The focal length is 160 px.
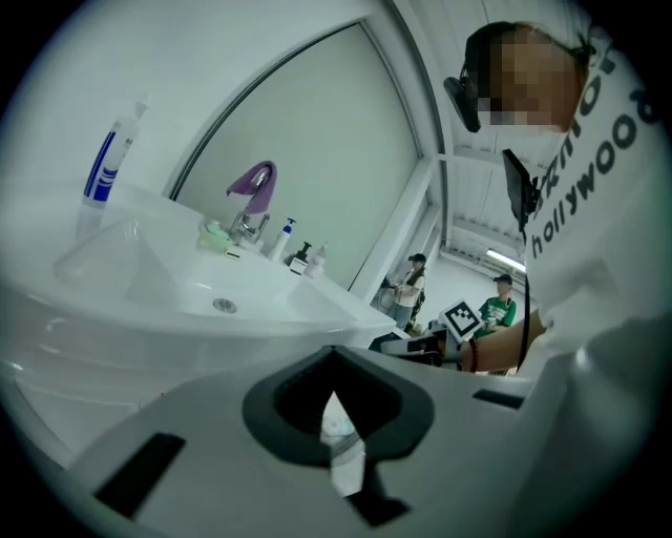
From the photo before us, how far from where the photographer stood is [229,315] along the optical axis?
362 millimetres

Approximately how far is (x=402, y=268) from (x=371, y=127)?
199.8cm

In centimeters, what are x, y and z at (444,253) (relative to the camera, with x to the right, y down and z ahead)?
(302.2, -44.0, 383.6)

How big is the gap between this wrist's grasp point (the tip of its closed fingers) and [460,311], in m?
0.252

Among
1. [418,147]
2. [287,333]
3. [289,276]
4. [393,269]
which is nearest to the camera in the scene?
[287,333]

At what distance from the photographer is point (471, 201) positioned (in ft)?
6.843

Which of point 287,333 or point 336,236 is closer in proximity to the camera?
point 287,333

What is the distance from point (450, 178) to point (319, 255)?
233.9cm

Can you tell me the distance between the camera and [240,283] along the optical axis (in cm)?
46.6

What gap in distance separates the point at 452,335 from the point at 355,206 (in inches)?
44.82

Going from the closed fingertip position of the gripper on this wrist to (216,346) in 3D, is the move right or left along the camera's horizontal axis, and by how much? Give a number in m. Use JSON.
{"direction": "left", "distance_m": 0.105}

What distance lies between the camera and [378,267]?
1.598 meters

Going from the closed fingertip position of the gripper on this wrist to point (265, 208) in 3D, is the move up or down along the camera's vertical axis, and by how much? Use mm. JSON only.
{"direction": "up", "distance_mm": 218}

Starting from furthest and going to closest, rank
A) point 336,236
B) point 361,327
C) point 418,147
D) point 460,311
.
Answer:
point 418,147, point 336,236, point 361,327, point 460,311

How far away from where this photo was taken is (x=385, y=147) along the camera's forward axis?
3.693 ft

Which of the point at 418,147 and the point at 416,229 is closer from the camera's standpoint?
the point at 418,147

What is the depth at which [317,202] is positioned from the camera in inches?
36.63

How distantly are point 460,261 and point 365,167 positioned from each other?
161.14 inches

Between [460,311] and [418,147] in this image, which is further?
[418,147]

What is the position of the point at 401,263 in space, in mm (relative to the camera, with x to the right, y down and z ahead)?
(1087, -106, 2457)

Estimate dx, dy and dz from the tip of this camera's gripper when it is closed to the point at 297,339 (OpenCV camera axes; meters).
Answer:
(-0.052, 0.030, 0.066)

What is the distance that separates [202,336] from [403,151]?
1.955 m

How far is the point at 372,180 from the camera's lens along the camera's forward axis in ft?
3.902

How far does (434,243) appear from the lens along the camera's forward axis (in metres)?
3.058

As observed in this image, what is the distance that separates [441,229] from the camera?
10.231ft

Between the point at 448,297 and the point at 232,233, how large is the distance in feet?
15.850

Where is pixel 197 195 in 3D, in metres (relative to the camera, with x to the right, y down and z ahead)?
(-0.558, -0.302, 0.491)
